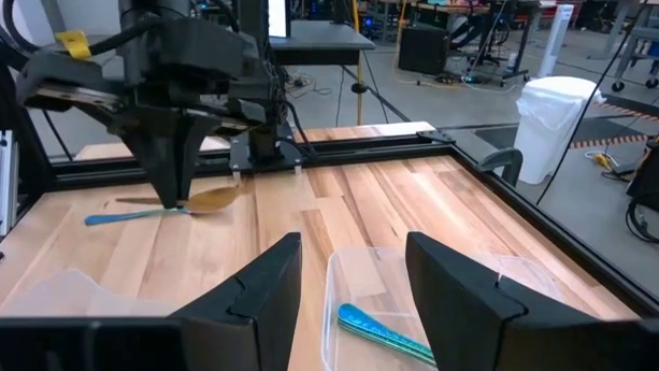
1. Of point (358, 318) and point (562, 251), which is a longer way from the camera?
point (562, 251)
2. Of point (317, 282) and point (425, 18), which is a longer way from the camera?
point (425, 18)
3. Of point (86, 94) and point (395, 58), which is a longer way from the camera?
point (395, 58)
